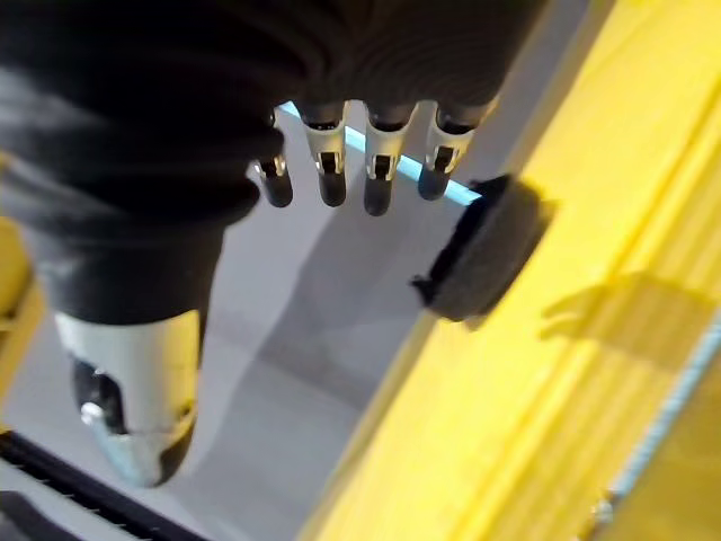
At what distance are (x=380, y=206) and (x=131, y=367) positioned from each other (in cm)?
16.3

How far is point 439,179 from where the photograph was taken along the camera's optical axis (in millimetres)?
175

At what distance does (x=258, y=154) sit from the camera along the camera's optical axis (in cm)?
6.5

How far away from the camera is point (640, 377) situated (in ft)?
0.503

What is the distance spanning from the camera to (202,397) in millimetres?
936

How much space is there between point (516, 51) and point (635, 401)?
15.2 cm

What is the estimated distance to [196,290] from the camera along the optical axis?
68 mm

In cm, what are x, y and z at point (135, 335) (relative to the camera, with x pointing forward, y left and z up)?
(6.3, 3.7, -0.9)

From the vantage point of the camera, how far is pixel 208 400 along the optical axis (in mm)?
930

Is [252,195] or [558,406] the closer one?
[252,195]

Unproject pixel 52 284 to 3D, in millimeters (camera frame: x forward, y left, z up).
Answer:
(59, 48, 0)

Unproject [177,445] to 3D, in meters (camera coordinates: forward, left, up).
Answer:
(0.086, 0.040, -0.038)

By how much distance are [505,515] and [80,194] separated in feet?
0.629

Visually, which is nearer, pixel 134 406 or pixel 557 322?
pixel 134 406

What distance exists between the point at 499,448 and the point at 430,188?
13.3 centimetres

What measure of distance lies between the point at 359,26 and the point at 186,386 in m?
0.082

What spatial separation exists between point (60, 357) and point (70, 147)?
3.626 feet

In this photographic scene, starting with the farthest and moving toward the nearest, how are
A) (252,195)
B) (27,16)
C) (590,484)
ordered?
(590,484) → (252,195) → (27,16)

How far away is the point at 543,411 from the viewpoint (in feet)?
0.537

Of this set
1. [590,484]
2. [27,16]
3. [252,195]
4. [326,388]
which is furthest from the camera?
[326,388]

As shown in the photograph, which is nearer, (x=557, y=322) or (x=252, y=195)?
(x=252, y=195)

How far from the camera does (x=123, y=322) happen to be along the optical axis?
61mm

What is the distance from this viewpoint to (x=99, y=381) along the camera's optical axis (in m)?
0.068
